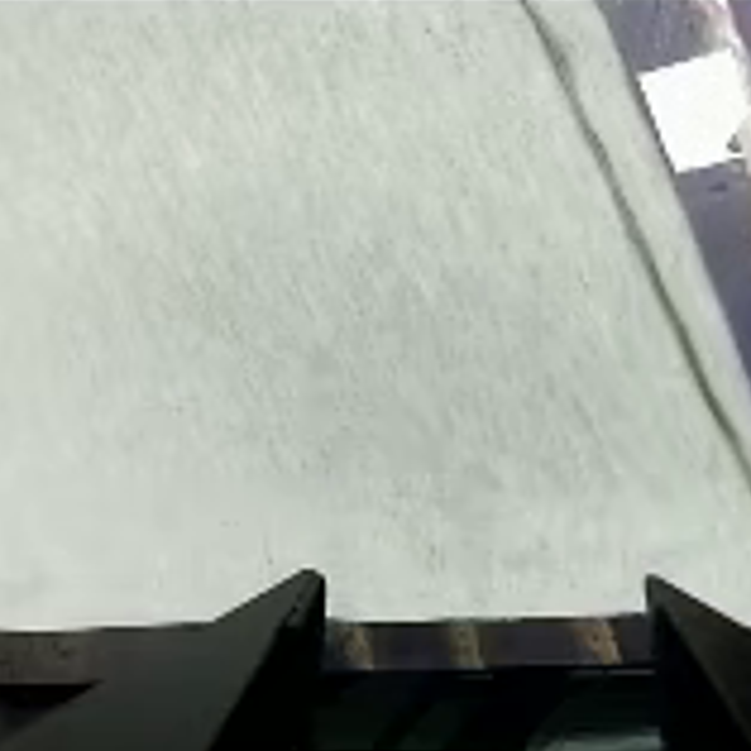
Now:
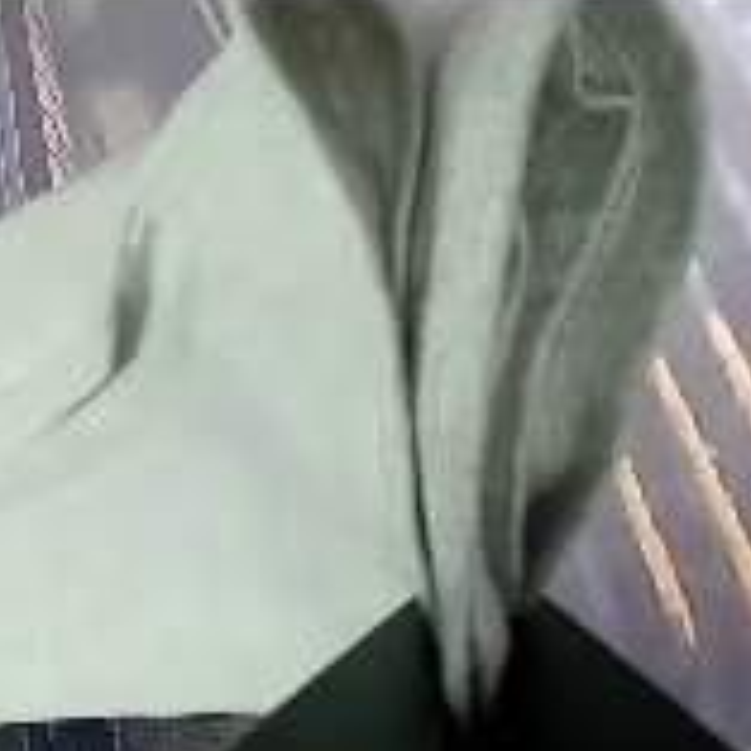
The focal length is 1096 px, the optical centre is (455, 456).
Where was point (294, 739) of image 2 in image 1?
on the gripper
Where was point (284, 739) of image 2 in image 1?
on the gripper
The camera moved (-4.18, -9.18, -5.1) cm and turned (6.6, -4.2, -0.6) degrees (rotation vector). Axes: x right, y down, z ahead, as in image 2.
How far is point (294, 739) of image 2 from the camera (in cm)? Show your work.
Match in image 1: it moves with the camera, so can't triangulate
Depth by eye ≈ 13.0 cm
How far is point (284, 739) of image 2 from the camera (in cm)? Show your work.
Match in image 1: it moves with the camera, so can't triangulate
Depth by eye ≈ 13.0 cm
